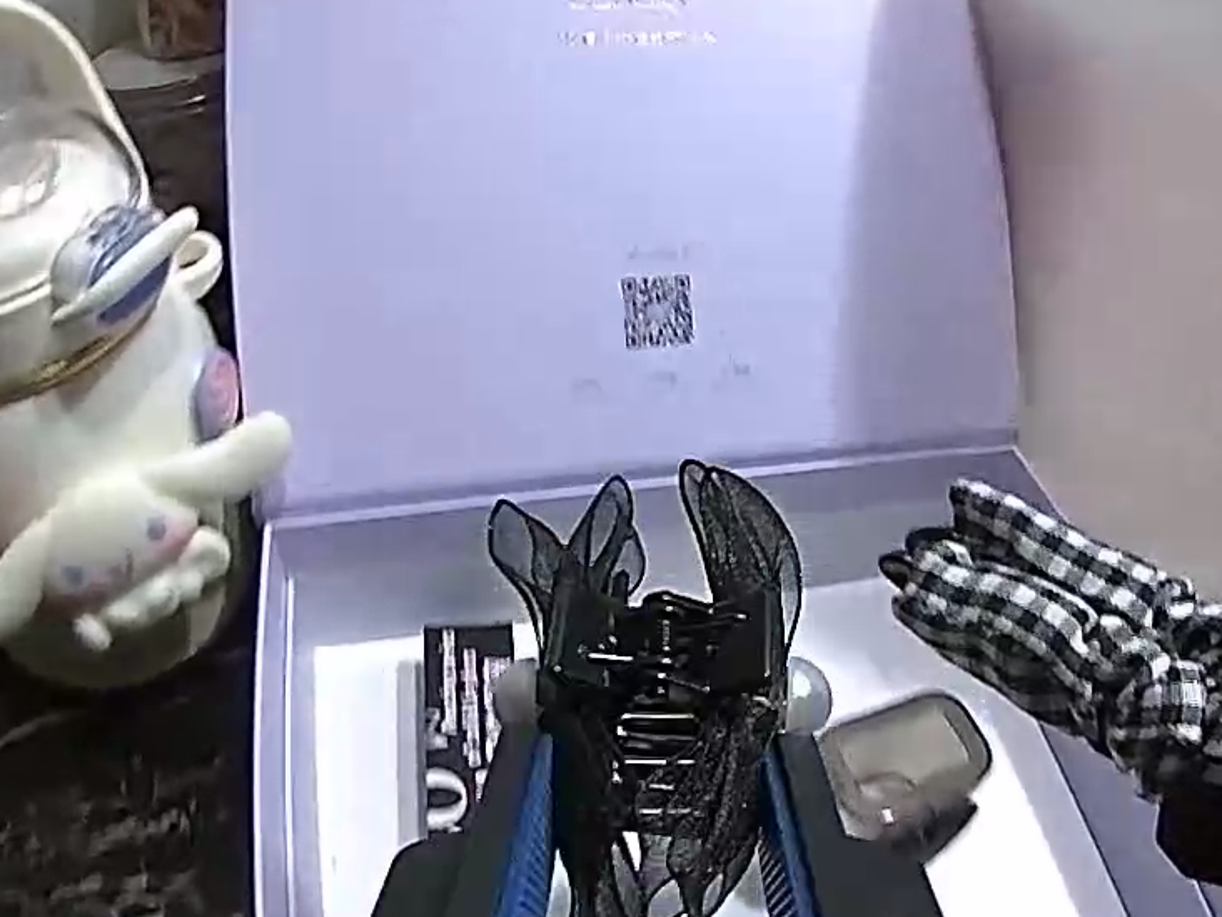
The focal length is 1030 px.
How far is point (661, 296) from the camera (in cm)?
27.1
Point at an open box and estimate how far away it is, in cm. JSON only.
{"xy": [353, 568], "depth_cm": 27.4}
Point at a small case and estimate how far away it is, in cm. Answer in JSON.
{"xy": [903, 760], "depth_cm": 23.5}
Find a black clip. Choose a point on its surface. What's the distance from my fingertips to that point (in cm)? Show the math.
Where the fingertips would meet: pixel (644, 761), depth: about 13.1 cm
Black clip: pixel (661, 685), depth: about 12.1 cm
Ahead = object depth - fingertip depth = 12.1 - 13.1 = -1.0 cm
Right of the fingertips: about 0.2 cm
Down from the fingertips: about -1.2 cm
Straight-line distance = sqrt(ahead^2 + right^2 + down^2) = sqrt((-1.0)^2 + 0.2^2 + (-1.2)^2) = 1.6 cm
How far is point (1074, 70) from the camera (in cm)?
25.2
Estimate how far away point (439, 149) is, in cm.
25.5
